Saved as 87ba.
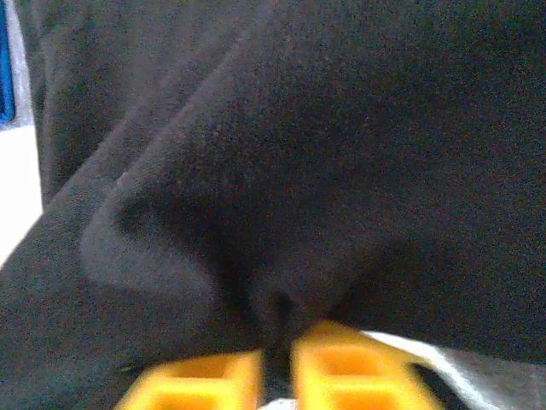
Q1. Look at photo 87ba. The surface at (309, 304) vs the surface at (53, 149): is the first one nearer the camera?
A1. Yep.

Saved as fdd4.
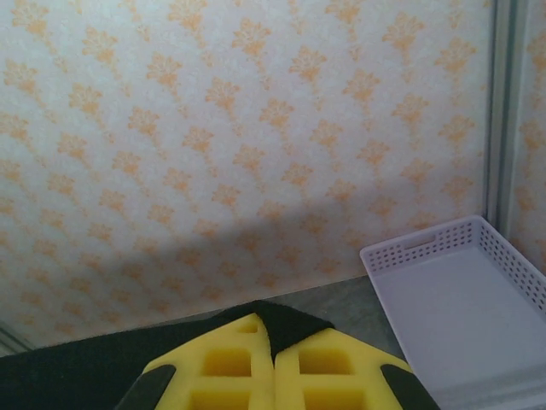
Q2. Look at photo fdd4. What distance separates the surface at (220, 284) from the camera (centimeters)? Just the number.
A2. 78.2

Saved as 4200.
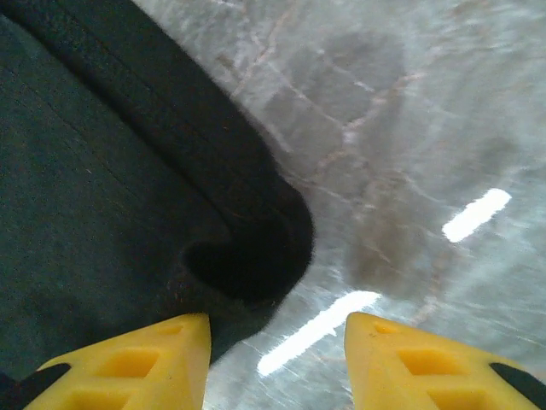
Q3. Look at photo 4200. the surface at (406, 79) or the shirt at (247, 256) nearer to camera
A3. surface at (406, 79)

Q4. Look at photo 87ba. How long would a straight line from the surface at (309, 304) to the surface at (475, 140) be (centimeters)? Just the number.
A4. 5.4

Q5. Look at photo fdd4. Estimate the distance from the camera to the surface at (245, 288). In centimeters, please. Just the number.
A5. 79.0

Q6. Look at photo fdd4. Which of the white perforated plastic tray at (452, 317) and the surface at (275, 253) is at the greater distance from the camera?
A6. surface at (275, 253)

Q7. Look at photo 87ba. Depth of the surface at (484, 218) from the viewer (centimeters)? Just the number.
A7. 7.7

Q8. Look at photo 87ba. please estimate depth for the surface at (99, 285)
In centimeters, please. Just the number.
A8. 7.4

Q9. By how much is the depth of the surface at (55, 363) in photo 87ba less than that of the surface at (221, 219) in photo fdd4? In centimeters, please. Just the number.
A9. 60.1

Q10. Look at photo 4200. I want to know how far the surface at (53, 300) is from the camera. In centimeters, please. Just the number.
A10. 12.5

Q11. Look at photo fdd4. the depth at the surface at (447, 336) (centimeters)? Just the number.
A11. 57.7

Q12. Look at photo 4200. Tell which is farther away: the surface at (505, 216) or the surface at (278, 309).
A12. surface at (278, 309)

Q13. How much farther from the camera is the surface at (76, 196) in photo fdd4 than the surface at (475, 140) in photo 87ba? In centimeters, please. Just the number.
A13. 56.2

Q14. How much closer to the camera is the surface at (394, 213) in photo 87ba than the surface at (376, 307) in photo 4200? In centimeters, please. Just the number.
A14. 2.9

